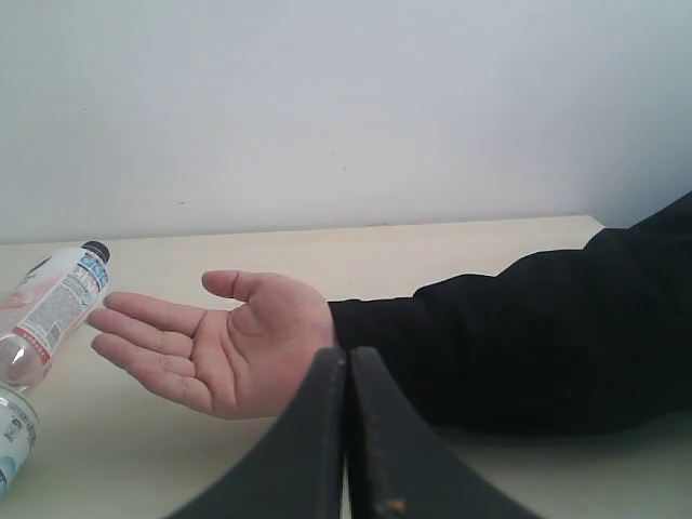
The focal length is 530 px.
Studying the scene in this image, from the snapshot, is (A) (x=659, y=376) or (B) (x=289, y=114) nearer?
(A) (x=659, y=376)

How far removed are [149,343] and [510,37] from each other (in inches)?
20.68

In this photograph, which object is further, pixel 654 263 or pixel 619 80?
pixel 619 80

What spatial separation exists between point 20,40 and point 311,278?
1.320 ft

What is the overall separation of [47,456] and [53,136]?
1.297 ft

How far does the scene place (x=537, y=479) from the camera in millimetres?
357

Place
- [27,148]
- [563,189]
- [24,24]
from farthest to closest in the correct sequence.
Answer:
1. [563,189]
2. [27,148]
3. [24,24]

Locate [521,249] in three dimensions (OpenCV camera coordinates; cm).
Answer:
(21.8, 1.3, 65.8)

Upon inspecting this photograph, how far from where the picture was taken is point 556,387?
1.016 feet

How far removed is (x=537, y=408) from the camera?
31.6 centimetres

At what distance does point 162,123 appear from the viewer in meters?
0.631

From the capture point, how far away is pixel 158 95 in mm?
614

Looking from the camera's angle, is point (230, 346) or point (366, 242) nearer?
point (230, 346)

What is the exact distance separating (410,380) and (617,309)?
0.126 meters

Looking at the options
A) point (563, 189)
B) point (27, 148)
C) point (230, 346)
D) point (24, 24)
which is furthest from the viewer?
point (563, 189)

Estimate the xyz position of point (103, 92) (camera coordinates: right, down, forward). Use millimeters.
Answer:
(-273, -166, 608)

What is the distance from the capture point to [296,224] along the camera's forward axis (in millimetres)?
716

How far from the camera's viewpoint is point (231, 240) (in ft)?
2.249

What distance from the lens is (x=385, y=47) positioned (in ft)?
2.001

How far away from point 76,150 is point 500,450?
56.2 centimetres

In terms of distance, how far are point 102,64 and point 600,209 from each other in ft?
2.177

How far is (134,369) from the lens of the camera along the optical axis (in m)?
0.288

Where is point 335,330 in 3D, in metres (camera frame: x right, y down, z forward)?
(-0.005, 0.052, 0.302)
